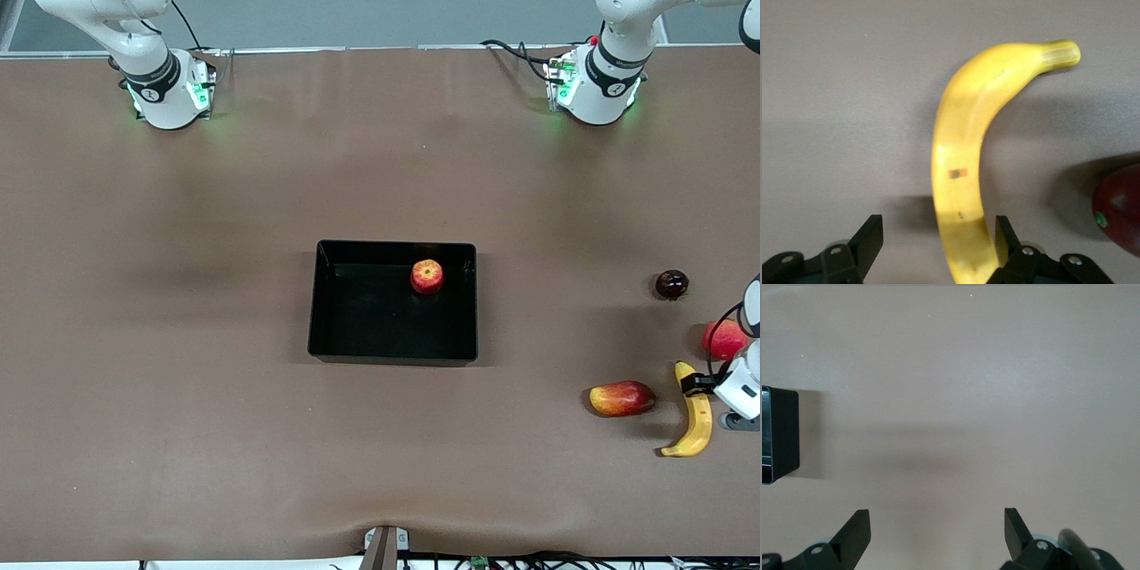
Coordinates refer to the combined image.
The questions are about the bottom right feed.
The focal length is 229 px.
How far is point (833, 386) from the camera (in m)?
0.628
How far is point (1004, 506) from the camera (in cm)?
62.7
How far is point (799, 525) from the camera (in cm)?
68.8
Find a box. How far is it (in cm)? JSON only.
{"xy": [780, 434], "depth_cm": 57.0}
